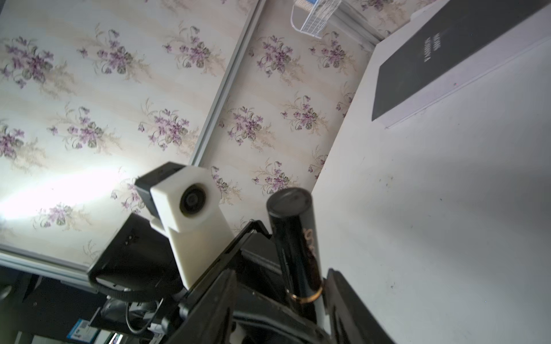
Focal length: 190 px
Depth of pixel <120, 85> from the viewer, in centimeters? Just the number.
56.4
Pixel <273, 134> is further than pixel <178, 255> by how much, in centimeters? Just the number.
53.5
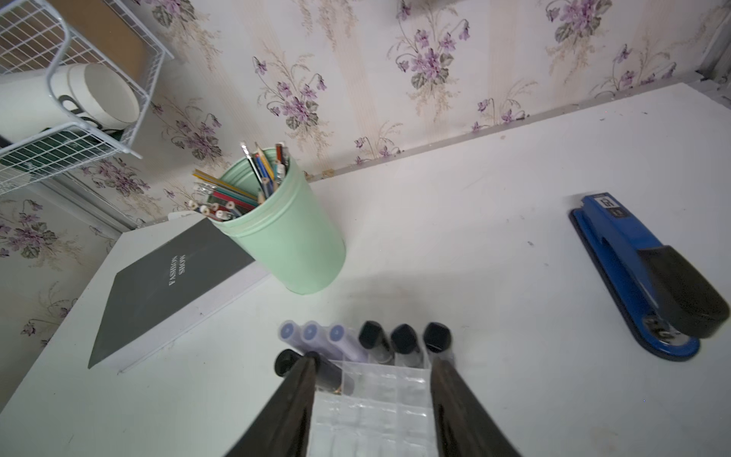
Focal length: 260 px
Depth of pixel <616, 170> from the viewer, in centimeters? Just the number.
33.4
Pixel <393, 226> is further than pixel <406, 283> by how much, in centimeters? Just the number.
5.9
